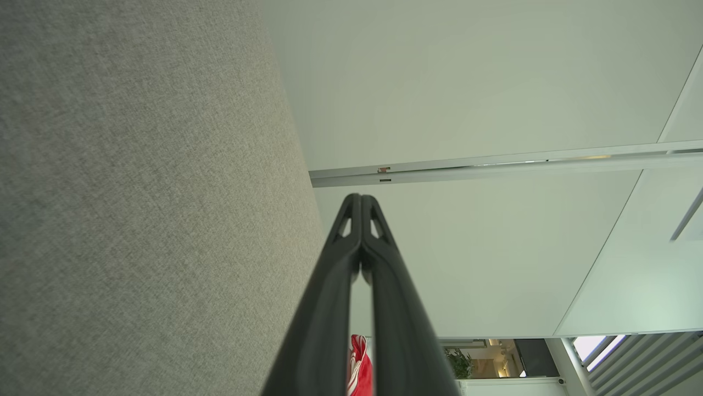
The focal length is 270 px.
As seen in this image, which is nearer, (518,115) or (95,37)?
(95,37)

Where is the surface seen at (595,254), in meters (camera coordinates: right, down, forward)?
(0.802, 0.204, 0.874)

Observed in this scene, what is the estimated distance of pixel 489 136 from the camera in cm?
68.0

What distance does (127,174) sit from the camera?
13.5 centimetres

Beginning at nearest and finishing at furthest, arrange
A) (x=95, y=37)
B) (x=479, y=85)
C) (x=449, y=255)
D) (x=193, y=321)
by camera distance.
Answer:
(x=95, y=37)
(x=193, y=321)
(x=479, y=85)
(x=449, y=255)

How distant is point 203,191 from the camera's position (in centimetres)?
18.7

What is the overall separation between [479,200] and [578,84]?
1.183 ft

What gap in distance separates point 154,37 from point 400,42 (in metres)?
0.510

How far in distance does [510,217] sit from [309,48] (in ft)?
2.371

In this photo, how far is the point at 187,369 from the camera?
0.545ft

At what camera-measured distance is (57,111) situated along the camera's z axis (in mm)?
105

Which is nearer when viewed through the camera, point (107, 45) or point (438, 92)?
point (107, 45)

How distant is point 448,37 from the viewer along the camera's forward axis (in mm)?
552

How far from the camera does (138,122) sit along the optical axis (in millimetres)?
141

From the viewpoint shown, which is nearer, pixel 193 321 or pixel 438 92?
pixel 193 321

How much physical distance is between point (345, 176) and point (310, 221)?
1.296 ft

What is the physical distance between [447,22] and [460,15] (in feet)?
0.083

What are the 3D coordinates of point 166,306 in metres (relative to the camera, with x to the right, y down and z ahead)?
(-0.106, 0.066, 0.154)

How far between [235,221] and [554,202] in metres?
0.878

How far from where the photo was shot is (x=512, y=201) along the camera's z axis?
30.96 inches

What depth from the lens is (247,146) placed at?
0.810ft

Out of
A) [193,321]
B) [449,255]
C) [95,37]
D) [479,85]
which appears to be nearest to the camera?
[95,37]

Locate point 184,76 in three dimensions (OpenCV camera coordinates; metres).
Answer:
(-0.109, -0.076, 0.176)
